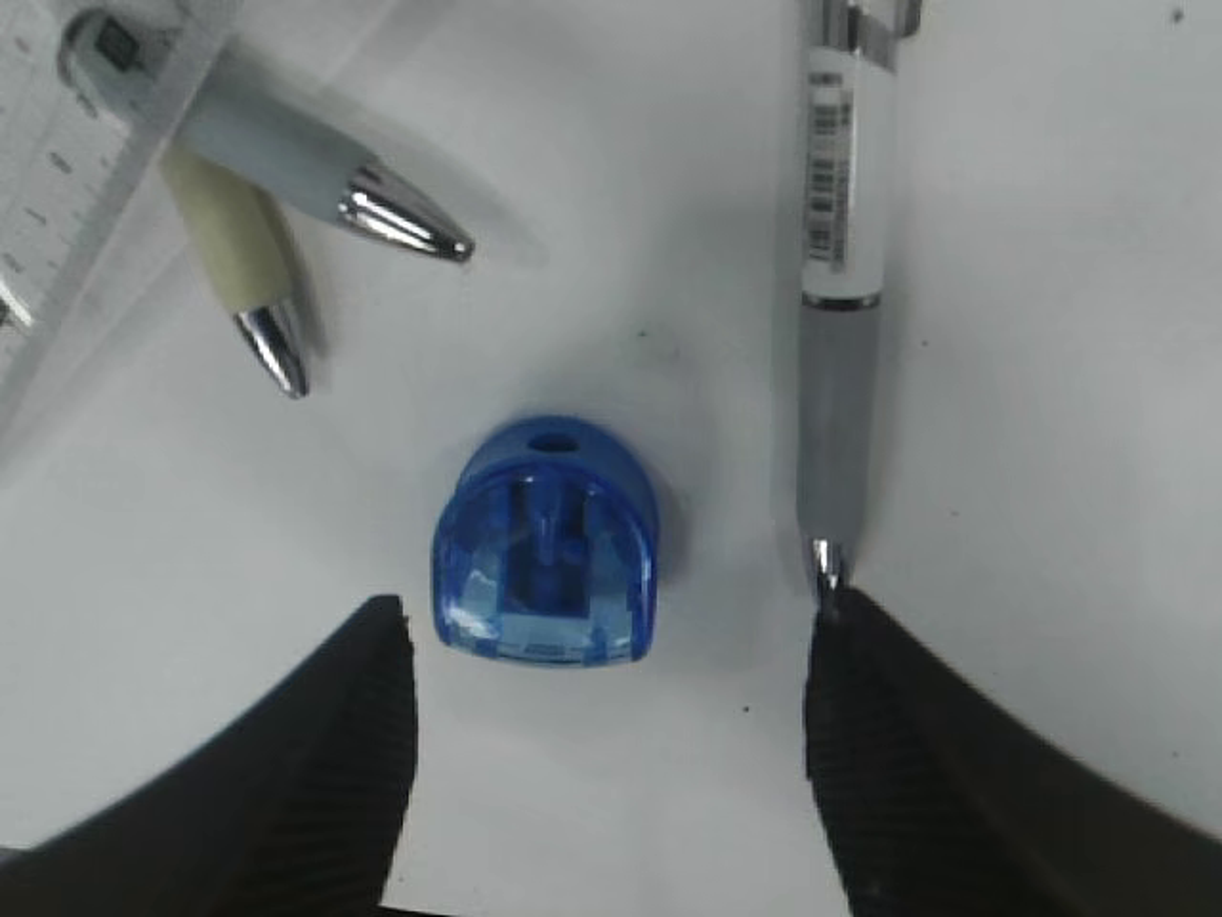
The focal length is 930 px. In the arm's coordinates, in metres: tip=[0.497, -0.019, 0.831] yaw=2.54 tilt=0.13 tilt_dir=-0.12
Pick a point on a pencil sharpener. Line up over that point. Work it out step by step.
Pencil sharpener: at (545, 545)
Spot straight below the gripper: (621, 507)
Error right in the picture ≈ -0.012 m
Error up in the picture ≈ -0.007 m
Picture right, in the arm's axes = (cos(yaw), sin(yaw)) = (cos(2.54), sin(2.54)) = (-0.824, 0.566)
Picture up, in the arm's axes = (-sin(yaw), cos(yaw)) = (-0.566, -0.824)
Move = error right × picture right + error up × picture up = -0.012 × (-0.824, 0.566) + (-0.007) × (-0.566, -0.824) = (0.014, -0.001) m
Target = tip + move = (0.497, -0.019) + (0.014, -0.001) = (0.511, -0.020) m
Distance to move = √(0.014² + (-0.001)²) = 0.014 m
Lined up before the move (within 0.02 m)? 0.014 < 0.02, so yes
